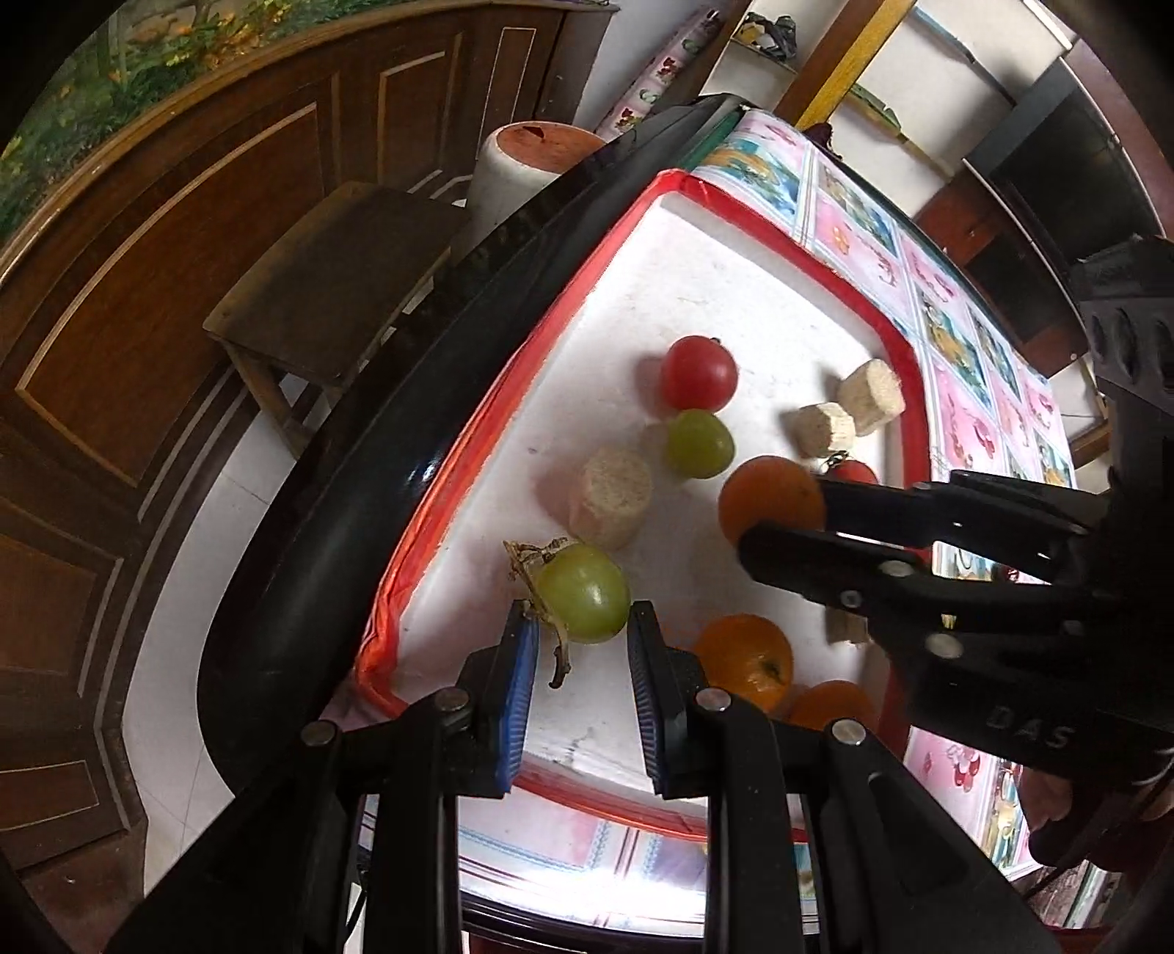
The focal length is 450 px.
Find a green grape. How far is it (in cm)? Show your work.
Location: (698, 448)
Opposite edges: (698, 477), (704, 410)
Apparent span = √((704 − 698)² + (477 − 410)²) = 67 px
True span ≈ 2.4 cm
Depth = focal length × true span ÷ apparent span = 450 × 2.4 ÷ 67 = 16.1 cm
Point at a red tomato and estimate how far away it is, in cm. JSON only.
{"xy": [698, 372], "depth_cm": 16.0}
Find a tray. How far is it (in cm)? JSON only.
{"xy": [690, 263], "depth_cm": 21.9}
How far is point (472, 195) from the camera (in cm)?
65.0
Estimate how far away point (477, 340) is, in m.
0.170
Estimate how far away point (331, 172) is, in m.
0.631
